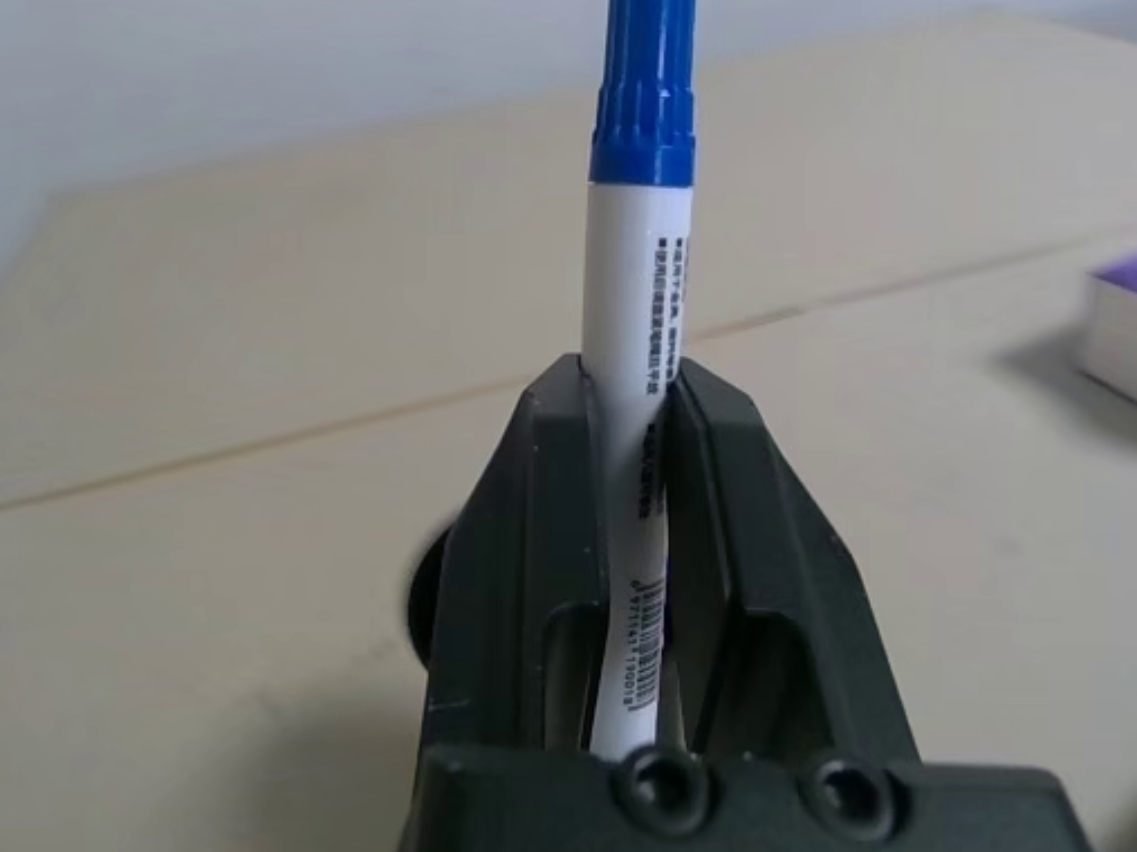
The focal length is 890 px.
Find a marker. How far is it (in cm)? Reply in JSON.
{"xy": [644, 146], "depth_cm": 11.7}
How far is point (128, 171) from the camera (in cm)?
95.9
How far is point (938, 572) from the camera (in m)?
0.369
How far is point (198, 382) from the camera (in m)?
0.562
